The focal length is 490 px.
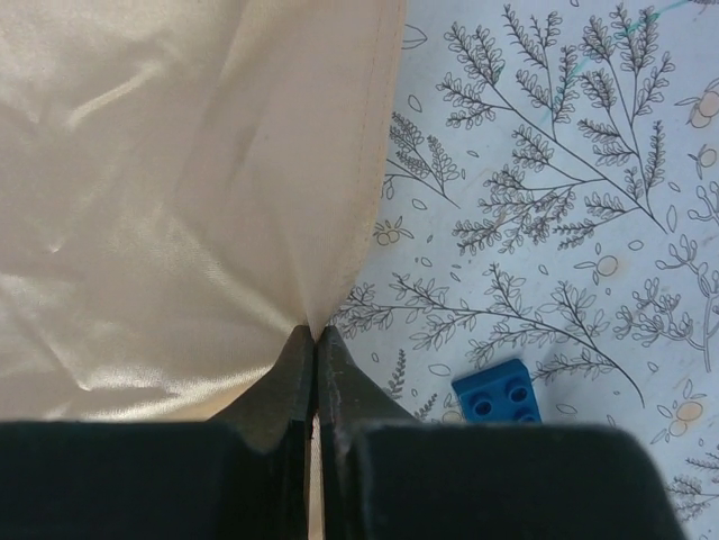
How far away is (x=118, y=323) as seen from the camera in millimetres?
181

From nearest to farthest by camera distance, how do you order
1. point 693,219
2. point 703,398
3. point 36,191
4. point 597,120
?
point 36,191 < point 597,120 < point 693,219 < point 703,398

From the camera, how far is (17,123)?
0.510ft

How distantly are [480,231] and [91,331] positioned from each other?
15.8 centimetres

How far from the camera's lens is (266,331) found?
0.618 ft

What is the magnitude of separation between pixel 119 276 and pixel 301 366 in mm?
107

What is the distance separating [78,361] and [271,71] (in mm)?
133

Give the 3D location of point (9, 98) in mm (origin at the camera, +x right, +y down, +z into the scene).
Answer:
(-117, -57, 153)

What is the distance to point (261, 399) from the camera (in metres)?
0.09

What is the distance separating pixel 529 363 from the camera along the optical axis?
8.75 inches

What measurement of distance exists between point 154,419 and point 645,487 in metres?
0.20

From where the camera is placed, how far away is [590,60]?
0.600 ft

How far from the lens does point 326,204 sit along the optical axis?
18.0cm

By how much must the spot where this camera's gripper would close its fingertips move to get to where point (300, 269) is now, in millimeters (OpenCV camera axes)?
(-9, -20, 36)

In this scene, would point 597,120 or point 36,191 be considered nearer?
point 36,191

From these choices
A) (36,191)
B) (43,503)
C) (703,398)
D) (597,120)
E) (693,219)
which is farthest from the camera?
(703,398)

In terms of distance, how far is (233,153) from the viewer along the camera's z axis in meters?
0.17

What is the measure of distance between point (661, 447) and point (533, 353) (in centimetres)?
9.3

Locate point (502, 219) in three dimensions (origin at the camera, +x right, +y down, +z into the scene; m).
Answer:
(0.056, -0.020, 0.198)

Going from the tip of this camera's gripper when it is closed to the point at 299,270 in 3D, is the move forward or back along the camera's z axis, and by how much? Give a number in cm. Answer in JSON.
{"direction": "forward", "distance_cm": 3.6}

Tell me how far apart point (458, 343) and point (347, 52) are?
125mm

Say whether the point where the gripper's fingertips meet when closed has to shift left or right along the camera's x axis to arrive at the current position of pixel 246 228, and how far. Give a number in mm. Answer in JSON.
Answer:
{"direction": "left", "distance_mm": 28}

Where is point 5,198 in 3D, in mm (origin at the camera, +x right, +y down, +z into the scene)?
(-126, -26, 162)

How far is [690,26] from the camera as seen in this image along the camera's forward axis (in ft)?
0.61

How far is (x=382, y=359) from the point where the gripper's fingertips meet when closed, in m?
0.07

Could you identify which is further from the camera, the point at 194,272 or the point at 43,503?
the point at 194,272
